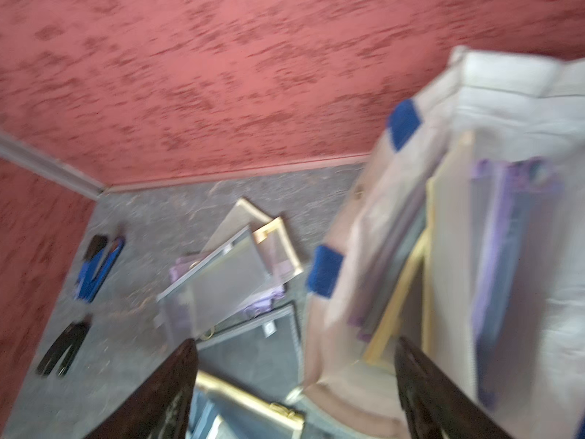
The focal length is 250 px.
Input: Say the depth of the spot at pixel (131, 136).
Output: around 53.0cm
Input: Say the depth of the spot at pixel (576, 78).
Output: around 19.3cm
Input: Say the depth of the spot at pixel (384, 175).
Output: around 23.9cm
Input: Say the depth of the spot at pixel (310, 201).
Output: around 49.3cm
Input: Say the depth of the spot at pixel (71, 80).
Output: around 40.4cm
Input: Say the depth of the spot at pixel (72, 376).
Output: around 53.3cm
